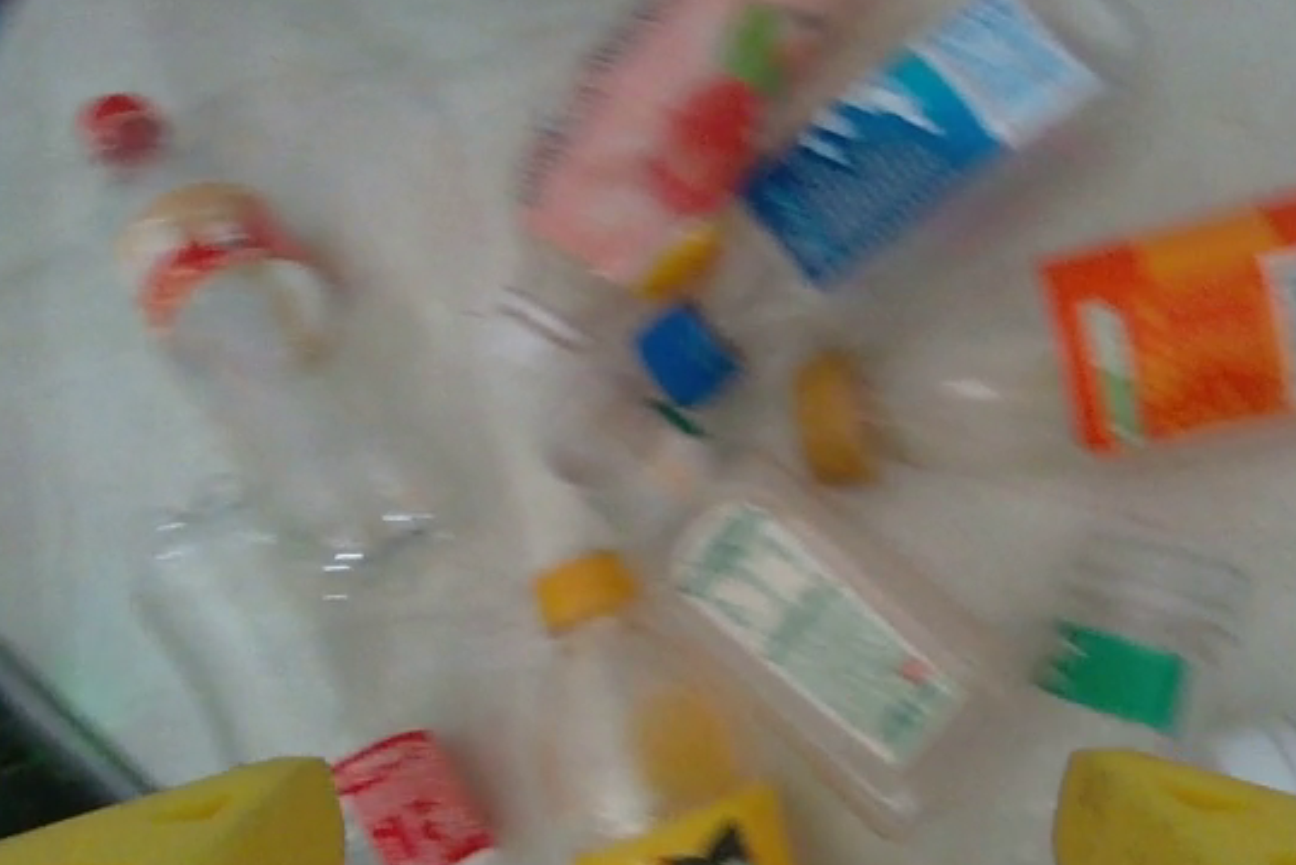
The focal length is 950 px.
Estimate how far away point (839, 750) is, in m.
0.237
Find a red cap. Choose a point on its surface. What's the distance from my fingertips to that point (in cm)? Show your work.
Where the fingertips would meet: at (695, 803), depth ≈ 9.3 cm
Red cap: at (121, 128), depth ≈ 38.5 cm
Forward = object depth − fingertip depth = 38.5 − 9.3 = 29.2 cm
Right of the fingertips ≈ -23.1 cm
Down from the fingertips ≈ -16.6 cm
Total distance = √(forward² + right² + down²) = √(29.2² + (-23.1)² + (-16.6)²) = 40.8 cm
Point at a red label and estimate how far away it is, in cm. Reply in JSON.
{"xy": [415, 822], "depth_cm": 28.5}
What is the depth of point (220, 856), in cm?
7.1
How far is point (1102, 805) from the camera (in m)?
0.084
